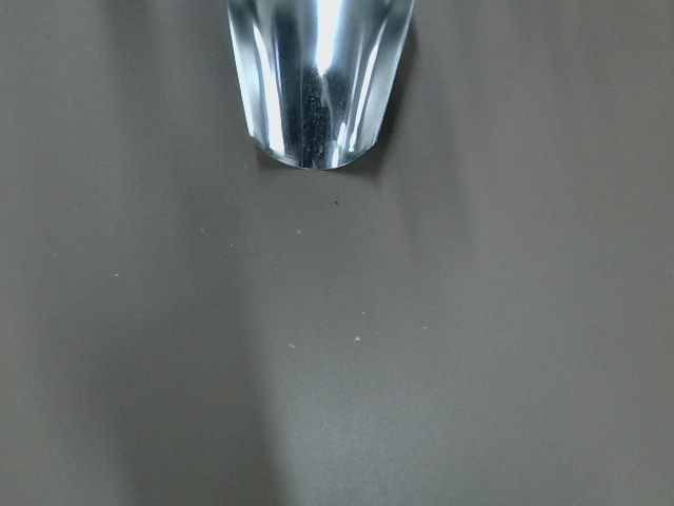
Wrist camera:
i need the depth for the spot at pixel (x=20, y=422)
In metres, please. It's roughly 0.281 m from the lens.
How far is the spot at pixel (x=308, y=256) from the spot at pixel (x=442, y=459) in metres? About 0.144 m apart.
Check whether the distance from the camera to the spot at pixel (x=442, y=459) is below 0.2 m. No
